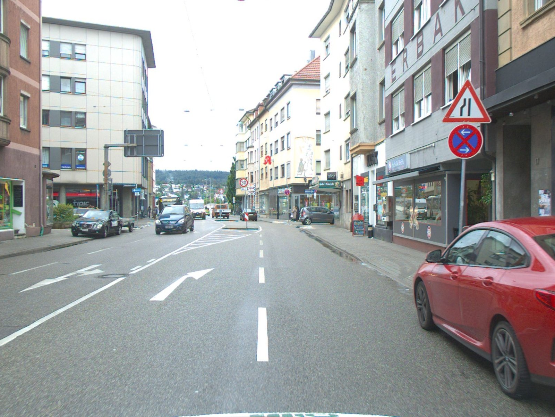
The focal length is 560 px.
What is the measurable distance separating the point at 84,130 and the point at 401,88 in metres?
39.0

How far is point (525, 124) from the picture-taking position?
1242 centimetres

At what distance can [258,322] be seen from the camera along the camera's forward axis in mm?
7568

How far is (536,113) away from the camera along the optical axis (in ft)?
36.2

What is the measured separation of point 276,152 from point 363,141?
44572 mm

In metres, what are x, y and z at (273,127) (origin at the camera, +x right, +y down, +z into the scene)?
(-0.46, -10.00, 72.00)

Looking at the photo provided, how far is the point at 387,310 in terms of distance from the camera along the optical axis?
8628 mm

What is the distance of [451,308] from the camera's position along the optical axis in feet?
21.1

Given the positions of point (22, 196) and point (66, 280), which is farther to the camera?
point (22, 196)

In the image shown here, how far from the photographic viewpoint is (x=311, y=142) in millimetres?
60449

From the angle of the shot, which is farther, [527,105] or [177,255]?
[177,255]

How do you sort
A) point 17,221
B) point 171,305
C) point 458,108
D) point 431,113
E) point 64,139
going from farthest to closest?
point 64,139 > point 17,221 > point 431,113 > point 458,108 > point 171,305

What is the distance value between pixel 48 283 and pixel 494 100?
9.51 meters

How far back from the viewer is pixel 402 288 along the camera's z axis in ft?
37.0

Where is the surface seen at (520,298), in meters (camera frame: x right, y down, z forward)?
(2.01, 0.71, 4.70)

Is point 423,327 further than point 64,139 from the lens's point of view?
No

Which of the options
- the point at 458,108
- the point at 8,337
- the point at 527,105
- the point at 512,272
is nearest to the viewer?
the point at 512,272

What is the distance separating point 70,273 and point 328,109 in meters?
32.6

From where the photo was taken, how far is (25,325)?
7289 mm

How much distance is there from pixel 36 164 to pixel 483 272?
2669 cm

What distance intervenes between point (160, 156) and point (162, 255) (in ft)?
73.7

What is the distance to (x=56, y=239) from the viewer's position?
2728 centimetres

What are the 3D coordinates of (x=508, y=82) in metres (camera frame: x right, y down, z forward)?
(5.02, -2.59, 12.25)
